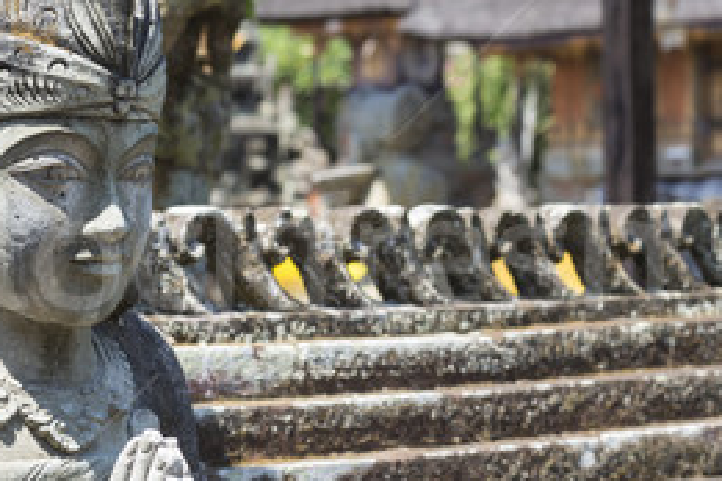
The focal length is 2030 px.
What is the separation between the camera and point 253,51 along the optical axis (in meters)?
28.1

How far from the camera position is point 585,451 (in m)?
4.10

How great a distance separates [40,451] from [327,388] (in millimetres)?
1237

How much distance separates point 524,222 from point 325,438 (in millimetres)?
901

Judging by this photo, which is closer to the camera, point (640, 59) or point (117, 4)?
point (117, 4)

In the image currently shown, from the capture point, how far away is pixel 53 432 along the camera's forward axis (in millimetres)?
2654

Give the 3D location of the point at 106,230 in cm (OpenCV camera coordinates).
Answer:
(-33, -1, 258)

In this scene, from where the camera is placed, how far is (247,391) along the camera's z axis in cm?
372

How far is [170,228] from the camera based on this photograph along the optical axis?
12.4 feet

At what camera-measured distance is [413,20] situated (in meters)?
26.8

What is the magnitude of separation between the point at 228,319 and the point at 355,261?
18.1 inches

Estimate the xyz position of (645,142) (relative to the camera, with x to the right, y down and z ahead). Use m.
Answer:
(1.11, -0.38, 7.93)

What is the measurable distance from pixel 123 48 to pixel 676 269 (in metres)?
2.33

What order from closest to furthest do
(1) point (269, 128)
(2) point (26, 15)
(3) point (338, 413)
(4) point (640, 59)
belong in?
1. (2) point (26, 15)
2. (3) point (338, 413)
3. (4) point (640, 59)
4. (1) point (269, 128)

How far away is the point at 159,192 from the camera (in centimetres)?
662

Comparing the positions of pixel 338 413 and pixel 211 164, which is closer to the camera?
pixel 338 413

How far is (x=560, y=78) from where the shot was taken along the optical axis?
3170 cm

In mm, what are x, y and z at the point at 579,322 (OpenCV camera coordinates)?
(468, 175, 4361)

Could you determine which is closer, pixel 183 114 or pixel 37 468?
pixel 37 468

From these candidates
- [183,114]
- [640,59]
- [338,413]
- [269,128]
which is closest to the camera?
[338,413]

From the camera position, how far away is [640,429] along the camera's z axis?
4.24 m

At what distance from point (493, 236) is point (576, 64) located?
89.3ft

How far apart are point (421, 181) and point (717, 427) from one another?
819 cm
